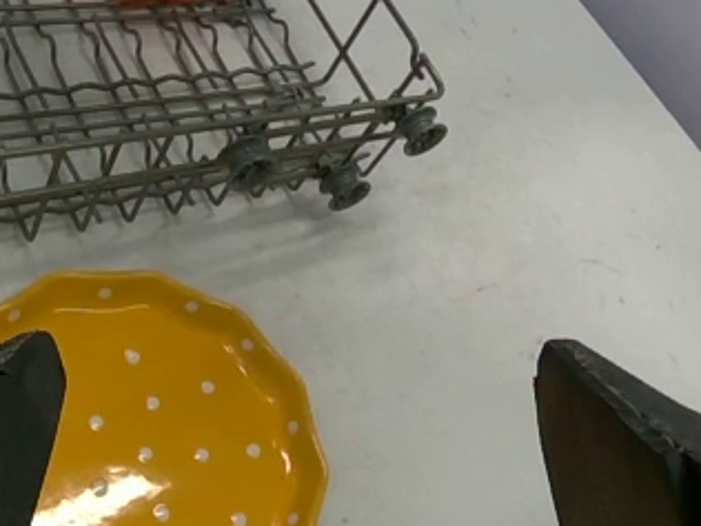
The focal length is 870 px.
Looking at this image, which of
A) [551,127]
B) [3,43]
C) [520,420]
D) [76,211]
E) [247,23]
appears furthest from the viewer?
[551,127]

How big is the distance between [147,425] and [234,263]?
4.80 inches

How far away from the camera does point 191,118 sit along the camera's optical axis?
55.7 centimetres

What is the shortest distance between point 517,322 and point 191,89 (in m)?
0.27

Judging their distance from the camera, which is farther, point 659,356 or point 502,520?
point 659,356

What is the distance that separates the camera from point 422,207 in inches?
24.13

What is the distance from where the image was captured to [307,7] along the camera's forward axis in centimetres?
66.8

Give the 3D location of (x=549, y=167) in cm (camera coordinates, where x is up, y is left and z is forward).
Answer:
(7.7, -15.9, 70.2)

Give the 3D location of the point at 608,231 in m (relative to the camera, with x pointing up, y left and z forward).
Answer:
(0.025, -0.204, 0.694)

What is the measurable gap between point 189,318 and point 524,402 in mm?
227

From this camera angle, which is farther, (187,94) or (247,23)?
(247,23)

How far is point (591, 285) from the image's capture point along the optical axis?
65.1 cm

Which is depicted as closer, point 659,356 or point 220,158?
point 220,158

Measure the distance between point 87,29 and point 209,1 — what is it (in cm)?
10.1

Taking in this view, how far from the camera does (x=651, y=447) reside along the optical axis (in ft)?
0.32

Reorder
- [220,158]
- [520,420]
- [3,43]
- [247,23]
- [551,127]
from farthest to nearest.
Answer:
1. [551,127]
2. [247,23]
3. [520,420]
4. [3,43]
5. [220,158]

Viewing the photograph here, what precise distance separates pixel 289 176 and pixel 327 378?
12.8cm

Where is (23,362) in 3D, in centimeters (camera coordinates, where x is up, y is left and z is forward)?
(-1.5, 5.0, 13.2)

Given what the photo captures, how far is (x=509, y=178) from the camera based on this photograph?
673 millimetres

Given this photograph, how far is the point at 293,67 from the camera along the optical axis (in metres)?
0.62

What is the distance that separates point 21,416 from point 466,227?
0.51 metres

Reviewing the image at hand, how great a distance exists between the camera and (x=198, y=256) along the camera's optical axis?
1.662 feet

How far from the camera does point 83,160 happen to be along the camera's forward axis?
1.639ft
